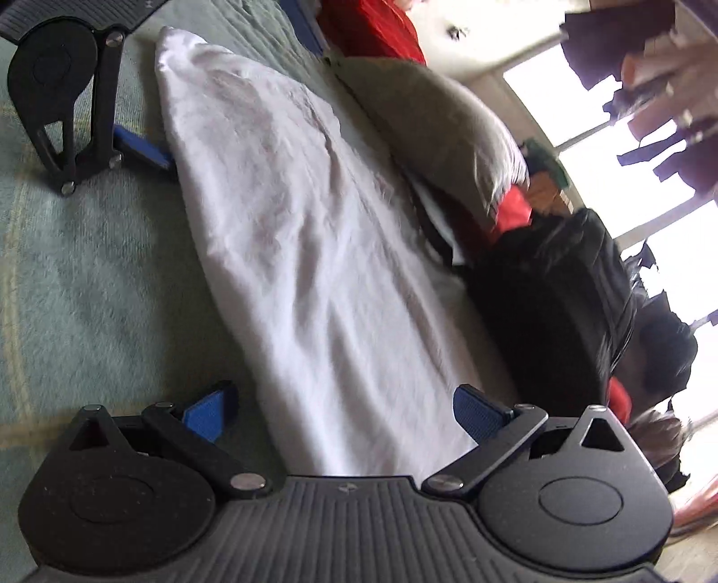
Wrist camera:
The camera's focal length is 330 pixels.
**Work out whether pixel (594, 196) or pixel (460, 360) is the more distant one. Use a full sentence.**
Of pixel (594, 196) and pixel (460, 360), the camera is farther from pixel (594, 196).

**Between pixel (518, 311) and pixel (594, 196), how far is it? Use a full sentence.**
In the real scene, pixel (594, 196) and pixel (518, 311) are separated by 212.9 cm, point to point.

**What is the distance between the camera and pixel (389, 379)? Use a full sentence.**
The estimated depth of pixel (389, 379) from the camera is 21.7 cm.

**Work out whether pixel (569, 368) or pixel (102, 335) is the more distant one. Use a full sentence.**
Of pixel (569, 368) and pixel (102, 335), the one sitting further away is pixel (569, 368).

**How far does the camera sit from pixel (518, 311)? Use a full sentence.**
From where the picture was taken, pixel (518, 311) is about 43.9 cm away.

**Estimate the distance from the camera to pixel (111, 207). Use a full sentence.**
The distance from the camera to pixel (111, 207) comes out to 11.7 cm.

